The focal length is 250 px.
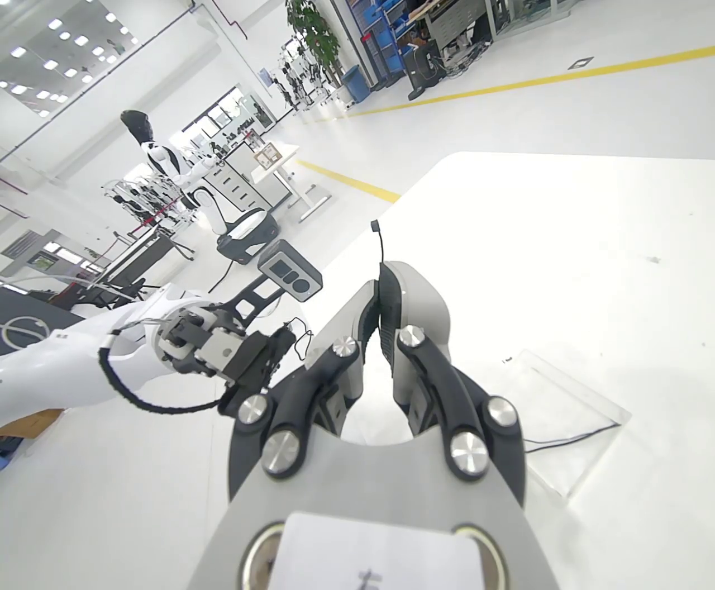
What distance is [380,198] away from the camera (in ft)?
7.225

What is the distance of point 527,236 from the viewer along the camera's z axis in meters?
0.409

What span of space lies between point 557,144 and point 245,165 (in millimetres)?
3112

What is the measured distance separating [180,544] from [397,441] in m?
1.578

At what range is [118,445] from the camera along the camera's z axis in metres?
1.884

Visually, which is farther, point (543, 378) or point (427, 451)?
point (543, 378)

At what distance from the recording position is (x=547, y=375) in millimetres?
280

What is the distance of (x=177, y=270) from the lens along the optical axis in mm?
3883

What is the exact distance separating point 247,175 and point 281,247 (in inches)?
132.50

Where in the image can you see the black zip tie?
(381, 248)

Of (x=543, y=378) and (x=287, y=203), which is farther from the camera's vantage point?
(x=287, y=203)

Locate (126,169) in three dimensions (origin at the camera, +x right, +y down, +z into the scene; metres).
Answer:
(-4.788, -2.032, 4.725)

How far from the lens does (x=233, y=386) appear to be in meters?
0.159

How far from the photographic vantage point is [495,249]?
1.393 ft

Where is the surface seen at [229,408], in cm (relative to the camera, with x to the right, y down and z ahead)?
(-9.1, 8.0, 15.1)

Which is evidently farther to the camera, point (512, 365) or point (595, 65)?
point (595, 65)

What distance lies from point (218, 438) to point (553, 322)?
178.6cm

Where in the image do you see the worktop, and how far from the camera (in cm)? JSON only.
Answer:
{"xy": [558, 224], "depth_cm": 39.2}

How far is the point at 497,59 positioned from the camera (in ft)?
8.935
